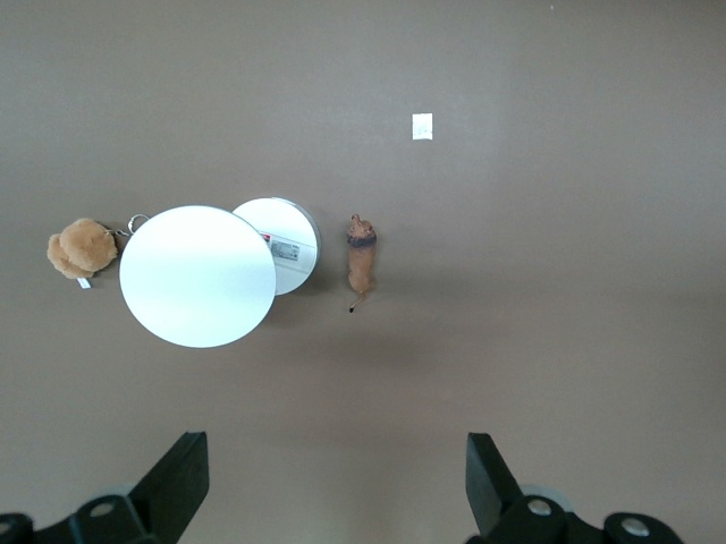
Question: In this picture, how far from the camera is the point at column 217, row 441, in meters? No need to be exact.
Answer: About 0.62 m

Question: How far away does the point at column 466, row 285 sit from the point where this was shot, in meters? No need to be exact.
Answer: About 0.57 m

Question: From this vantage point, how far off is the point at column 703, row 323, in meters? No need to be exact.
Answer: About 0.57 m

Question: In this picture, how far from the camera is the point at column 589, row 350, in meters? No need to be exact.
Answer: About 0.58 m

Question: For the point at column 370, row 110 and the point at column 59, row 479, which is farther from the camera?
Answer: The point at column 59, row 479

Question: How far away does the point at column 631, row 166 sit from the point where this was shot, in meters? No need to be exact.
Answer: About 0.53 m

